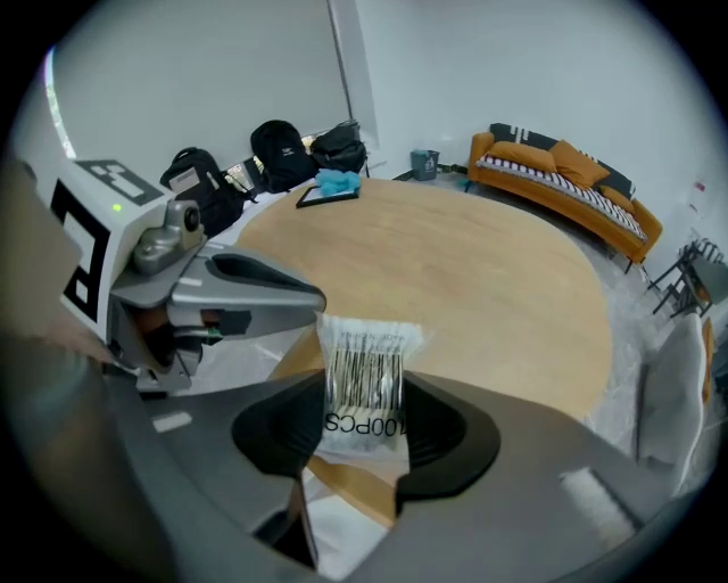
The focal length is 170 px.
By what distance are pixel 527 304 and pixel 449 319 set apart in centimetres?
13.3

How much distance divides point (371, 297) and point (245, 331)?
0.604 feet

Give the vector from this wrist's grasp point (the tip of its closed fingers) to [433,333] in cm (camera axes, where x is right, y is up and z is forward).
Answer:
(9.3, -0.4, 10.3)

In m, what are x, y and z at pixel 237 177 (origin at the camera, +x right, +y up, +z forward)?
(-0.818, 0.703, 0.813)

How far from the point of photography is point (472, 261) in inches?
10.61

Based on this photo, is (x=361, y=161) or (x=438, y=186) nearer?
(x=361, y=161)

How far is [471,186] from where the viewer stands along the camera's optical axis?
145.8cm

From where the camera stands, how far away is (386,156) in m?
1.283

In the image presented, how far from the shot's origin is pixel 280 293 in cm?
11.0

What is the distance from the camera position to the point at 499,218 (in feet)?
1.109

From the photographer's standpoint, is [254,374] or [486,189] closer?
[254,374]

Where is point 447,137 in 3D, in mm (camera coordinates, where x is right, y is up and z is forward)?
(915, 1724, 1466)

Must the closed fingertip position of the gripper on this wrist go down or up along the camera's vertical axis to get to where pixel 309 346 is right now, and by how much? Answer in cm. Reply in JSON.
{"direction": "down", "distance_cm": 2.7}

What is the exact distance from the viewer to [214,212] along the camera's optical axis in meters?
0.609

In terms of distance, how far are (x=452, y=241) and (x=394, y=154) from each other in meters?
1.543

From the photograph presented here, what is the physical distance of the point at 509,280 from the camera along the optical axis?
0.234m

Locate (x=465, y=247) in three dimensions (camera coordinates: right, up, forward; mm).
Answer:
(185, 77, 292)

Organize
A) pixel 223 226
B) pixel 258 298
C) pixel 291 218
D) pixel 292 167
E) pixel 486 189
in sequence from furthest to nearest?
pixel 486 189 > pixel 292 167 > pixel 223 226 > pixel 291 218 > pixel 258 298

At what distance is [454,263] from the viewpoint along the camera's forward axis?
0.892ft

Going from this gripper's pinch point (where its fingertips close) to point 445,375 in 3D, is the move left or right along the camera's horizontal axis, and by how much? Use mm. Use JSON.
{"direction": "right", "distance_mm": 98}

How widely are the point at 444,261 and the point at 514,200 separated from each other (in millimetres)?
1765

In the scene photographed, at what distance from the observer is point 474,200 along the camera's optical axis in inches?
15.49

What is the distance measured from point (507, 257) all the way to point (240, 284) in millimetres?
383

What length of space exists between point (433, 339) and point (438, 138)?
234.7cm

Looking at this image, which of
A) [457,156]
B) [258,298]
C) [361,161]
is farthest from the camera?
[457,156]

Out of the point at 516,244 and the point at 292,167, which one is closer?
the point at 516,244

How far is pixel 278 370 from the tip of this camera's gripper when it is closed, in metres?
0.163
